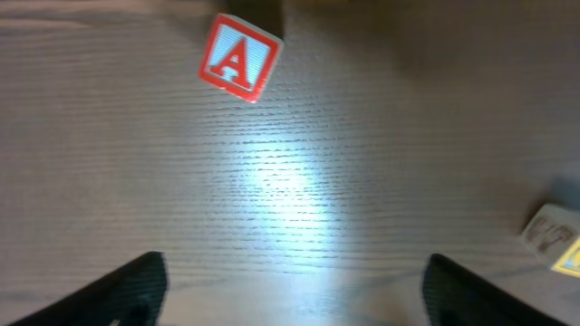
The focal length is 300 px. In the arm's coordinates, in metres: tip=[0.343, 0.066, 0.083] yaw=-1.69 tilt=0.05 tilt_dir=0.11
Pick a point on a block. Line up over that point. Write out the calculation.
Block: at (550, 235)
Where the gripper would land: (293, 158)
Error right in the picture ≈ 0.161 m
Error up in the picture ≈ -0.043 m
Picture right, in the arm's axes = (cos(yaw), sin(yaw)) = (cos(-1.69), sin(-1.69)) = (-0.119, -0.993)
Picture up, in the arm's axes = (-sin(yaw), cos(yaw)) = (0.993, -0.119)
Move = error right * picture right + error up * picture up = 0.161 * (-0.119, -0.993) + (-0.043) * (0.993, -0.119) = (-0.062, -0.155) m
Target = tip + move = (0.343, 0.066) + (-0.062, -0.155) = (0.281, -0.089) m
Length of the move = sqrt((-0.062)^2 + (-0.155)^2) = 0.167 m
Lined up to begin with (within 0.02 m)? 0.167 >= 0.02, so no
